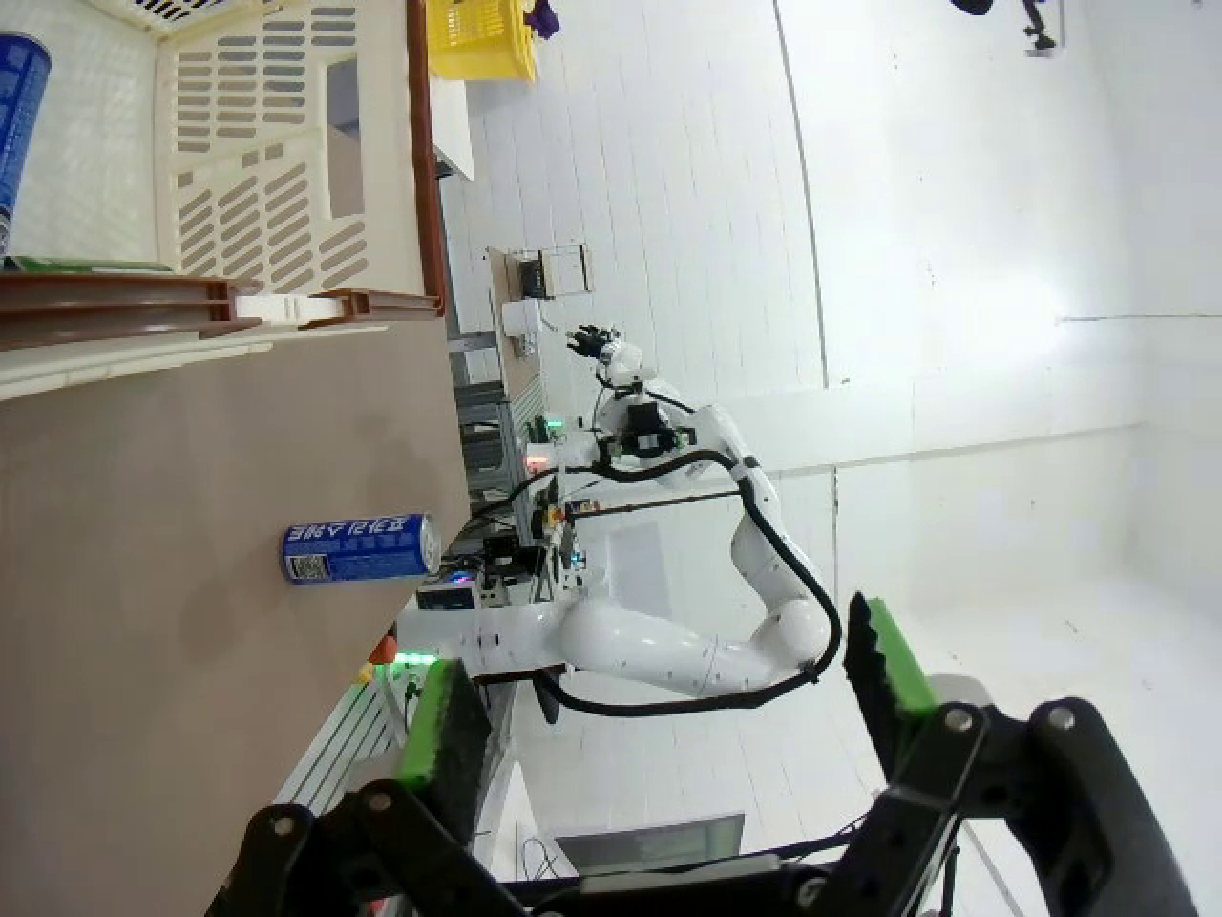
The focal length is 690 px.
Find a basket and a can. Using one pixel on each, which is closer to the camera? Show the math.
Basket: pixel (478, 37), depth ≈ 101.8 cm
Can: pixel (384, 545), depth ≈ 54.0 cm
Depths: 54.0 < 101.8
Closer to the camera: can
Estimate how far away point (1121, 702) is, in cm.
325.7
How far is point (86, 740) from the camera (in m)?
0.28
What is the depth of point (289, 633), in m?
0.54
